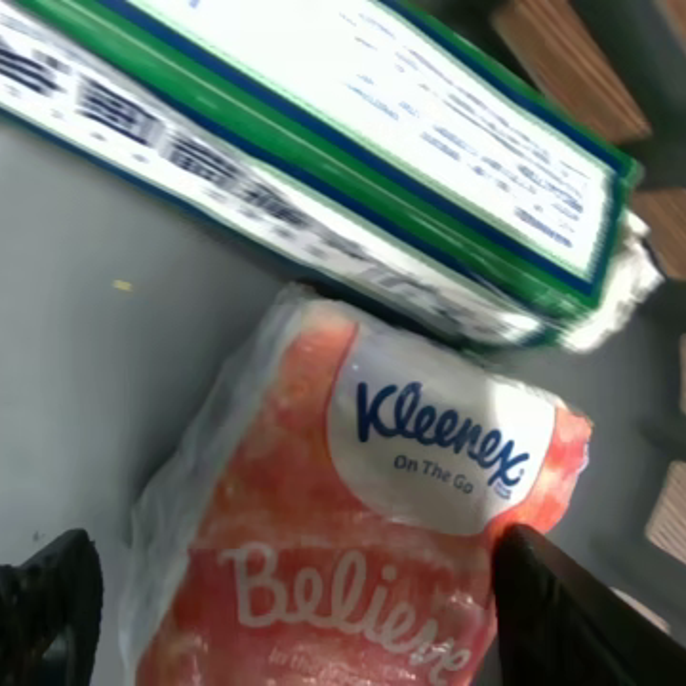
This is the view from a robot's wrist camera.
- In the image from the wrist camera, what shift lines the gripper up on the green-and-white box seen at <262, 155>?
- 0.1 inches to the left, 2.4 inches up
